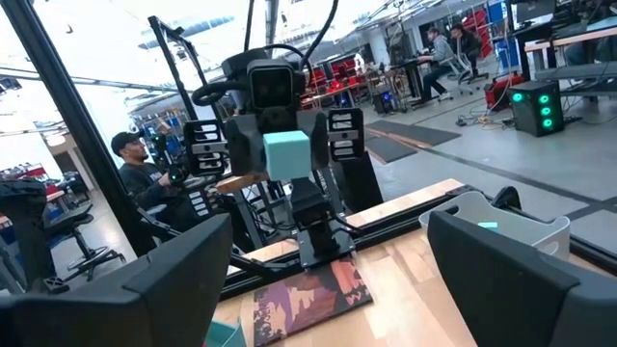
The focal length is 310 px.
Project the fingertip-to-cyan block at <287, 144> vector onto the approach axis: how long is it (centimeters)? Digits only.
13.3
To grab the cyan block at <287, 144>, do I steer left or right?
left
